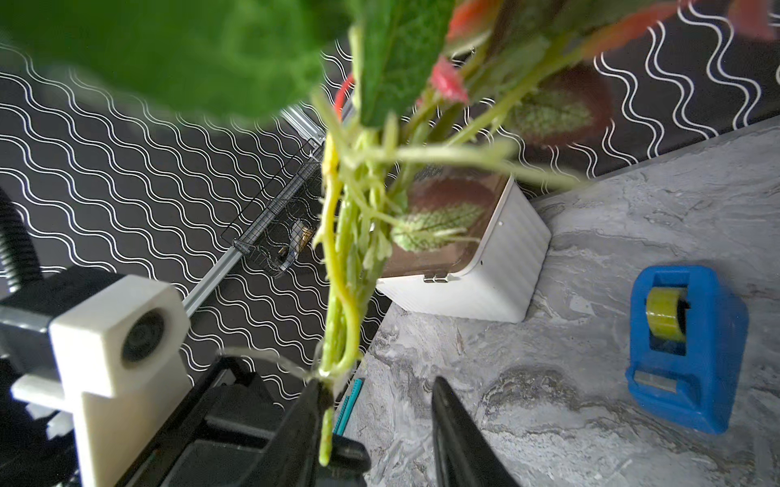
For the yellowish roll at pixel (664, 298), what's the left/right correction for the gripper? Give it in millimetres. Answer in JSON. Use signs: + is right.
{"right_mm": 241}

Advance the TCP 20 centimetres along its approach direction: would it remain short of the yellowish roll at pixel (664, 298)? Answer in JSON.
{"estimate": false}

